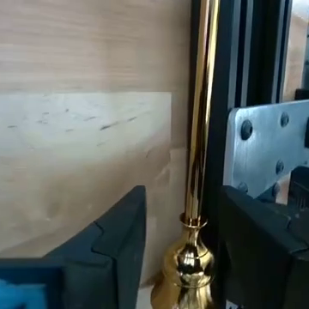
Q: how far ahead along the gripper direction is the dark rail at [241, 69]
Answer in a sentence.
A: Looking down the gripper's axis, the fingertips are behind the dark rail at [241, 69] by 4.0 cm.
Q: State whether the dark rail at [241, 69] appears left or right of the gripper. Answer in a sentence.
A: Relative to the end effector, the dark rail at [241, 69] falls on the right.
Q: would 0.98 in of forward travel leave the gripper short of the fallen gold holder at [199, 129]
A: no
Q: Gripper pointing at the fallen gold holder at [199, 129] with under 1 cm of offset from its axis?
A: no
